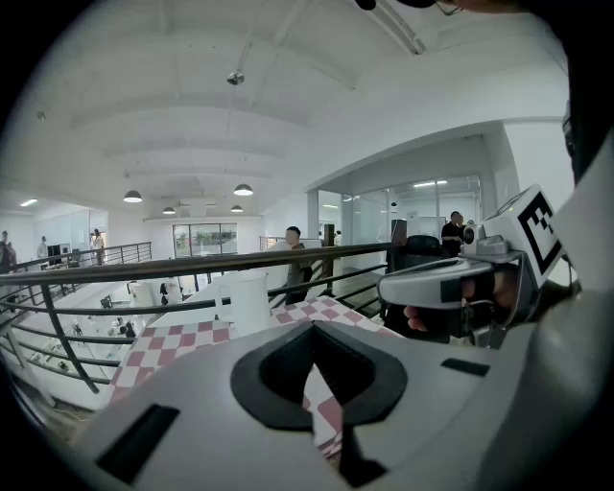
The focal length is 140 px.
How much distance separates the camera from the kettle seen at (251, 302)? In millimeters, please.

468 mm

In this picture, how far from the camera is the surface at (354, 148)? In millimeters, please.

1855 mm

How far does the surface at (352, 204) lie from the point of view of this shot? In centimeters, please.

450.7 cm

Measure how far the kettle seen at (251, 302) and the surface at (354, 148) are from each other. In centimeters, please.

234.4 cm

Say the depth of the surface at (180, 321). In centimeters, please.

155.9 cm

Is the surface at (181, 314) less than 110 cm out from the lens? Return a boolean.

False

